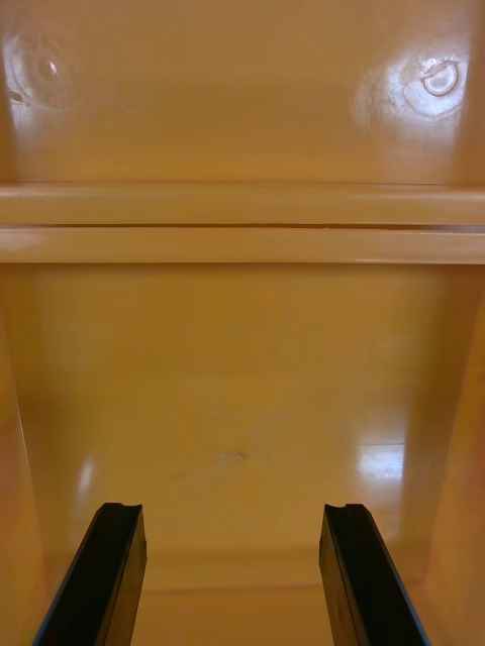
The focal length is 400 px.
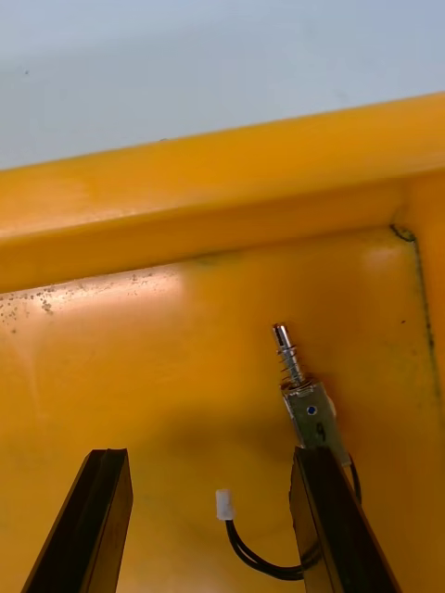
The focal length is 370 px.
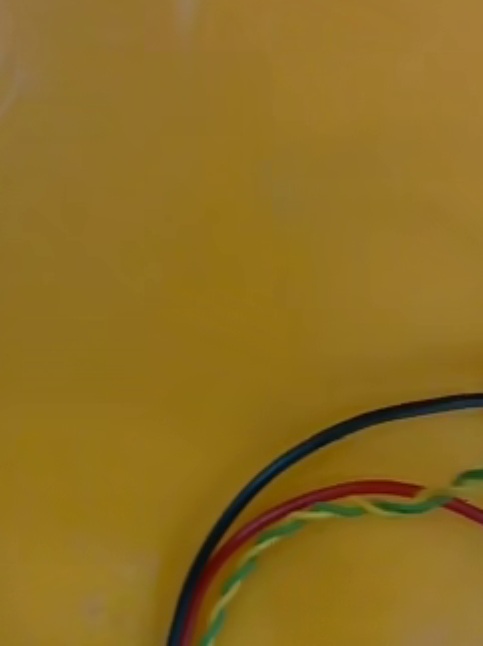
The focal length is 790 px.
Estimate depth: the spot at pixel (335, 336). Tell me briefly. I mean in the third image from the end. The spot at pixel (335, 336) sits 0.26 m from the camera.
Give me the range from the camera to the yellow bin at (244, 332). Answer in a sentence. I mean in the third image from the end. The camera's distance to the yellow bin at (244, 332) comes out to 0.25 m.
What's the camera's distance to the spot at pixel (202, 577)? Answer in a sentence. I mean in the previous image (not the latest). The distance from the camera to the spot at pixel (202, 577) is 0.14 m.
